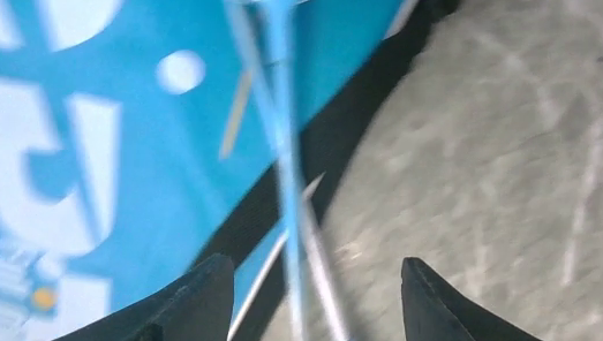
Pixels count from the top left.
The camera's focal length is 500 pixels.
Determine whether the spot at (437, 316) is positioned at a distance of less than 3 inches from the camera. no
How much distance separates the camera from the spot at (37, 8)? 8.3 inches
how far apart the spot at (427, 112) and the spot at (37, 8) 6.6 inches
